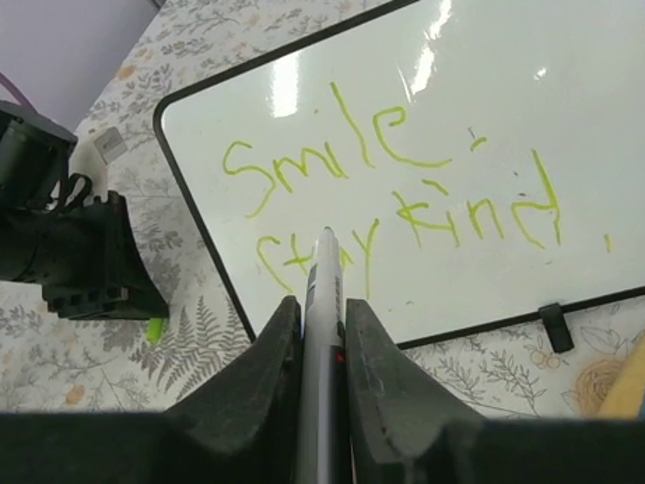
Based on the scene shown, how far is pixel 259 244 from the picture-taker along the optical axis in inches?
16.02

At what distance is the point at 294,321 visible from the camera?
0.123 metres

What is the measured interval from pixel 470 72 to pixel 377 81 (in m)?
0.053

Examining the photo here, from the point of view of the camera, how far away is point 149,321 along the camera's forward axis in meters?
0.569

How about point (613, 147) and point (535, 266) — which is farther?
point (535, 266)

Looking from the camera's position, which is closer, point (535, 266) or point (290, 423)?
point (290, 423)

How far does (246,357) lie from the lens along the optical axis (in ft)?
0.339

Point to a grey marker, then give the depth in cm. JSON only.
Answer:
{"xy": [321, 356], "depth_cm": 11.7}

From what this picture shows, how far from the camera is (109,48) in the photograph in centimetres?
92.2

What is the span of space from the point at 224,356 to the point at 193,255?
0.412 feet

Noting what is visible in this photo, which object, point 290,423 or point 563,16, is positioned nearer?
point 290,423

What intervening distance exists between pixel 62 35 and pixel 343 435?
0.905 meters

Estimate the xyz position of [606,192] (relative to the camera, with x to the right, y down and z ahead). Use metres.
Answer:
(0.163, -0.028, 0.343)

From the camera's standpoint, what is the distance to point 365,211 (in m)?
0.381

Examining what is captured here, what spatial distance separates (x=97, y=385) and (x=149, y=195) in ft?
0.729

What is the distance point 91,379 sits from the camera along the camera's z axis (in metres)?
0.569

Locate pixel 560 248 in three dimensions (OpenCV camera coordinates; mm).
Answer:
(144, 4, 362)

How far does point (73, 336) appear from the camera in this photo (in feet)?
2.011
